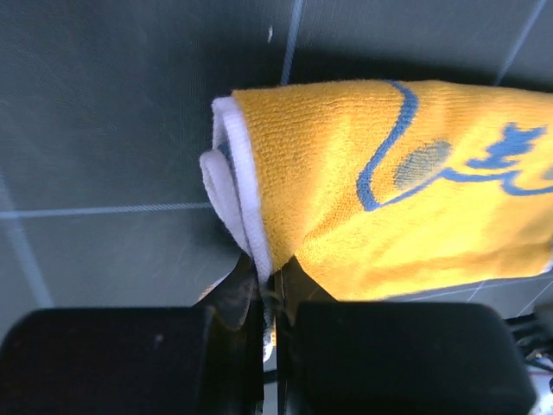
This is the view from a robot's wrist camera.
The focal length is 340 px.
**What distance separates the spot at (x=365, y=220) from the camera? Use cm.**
I'd estimate 15.7 cm.

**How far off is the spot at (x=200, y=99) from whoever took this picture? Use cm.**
12.4 cm or so.

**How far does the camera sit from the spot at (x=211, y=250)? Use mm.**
174 mm or so.

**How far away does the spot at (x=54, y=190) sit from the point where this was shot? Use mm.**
Maybe 130 mm.

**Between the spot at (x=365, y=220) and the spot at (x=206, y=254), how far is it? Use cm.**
Approximately 8.2 cm.

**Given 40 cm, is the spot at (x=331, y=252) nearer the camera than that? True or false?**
true

